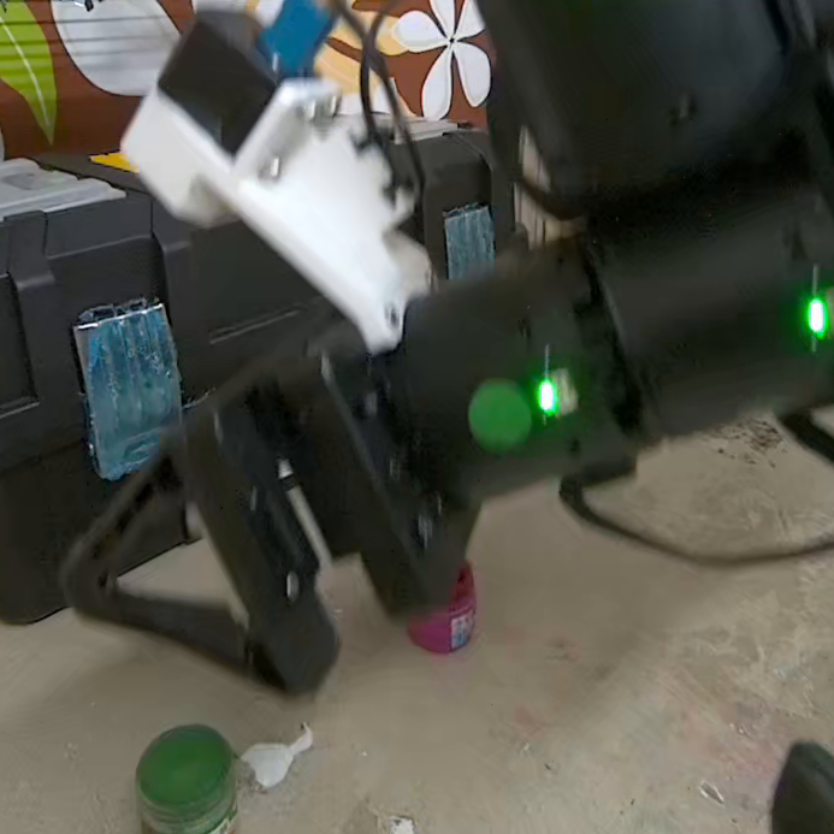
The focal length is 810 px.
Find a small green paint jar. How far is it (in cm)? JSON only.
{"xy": [188, 799], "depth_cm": 27.1}
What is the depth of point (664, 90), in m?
0.15
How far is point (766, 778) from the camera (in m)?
0.32
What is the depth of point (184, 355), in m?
0.40
